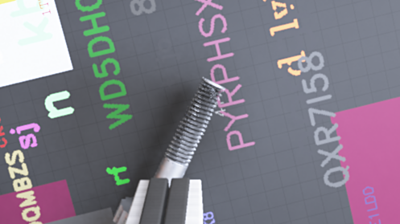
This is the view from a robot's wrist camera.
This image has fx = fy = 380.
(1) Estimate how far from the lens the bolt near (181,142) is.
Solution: About 16.6 cm.
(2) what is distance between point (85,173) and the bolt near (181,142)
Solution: ~5.5 cm
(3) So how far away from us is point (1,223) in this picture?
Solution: It's 19.1 cm away.
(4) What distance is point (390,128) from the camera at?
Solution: Its depth is about 18.2 cm.
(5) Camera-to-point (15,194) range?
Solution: Roughly 19.0 cm from the viewpoint.
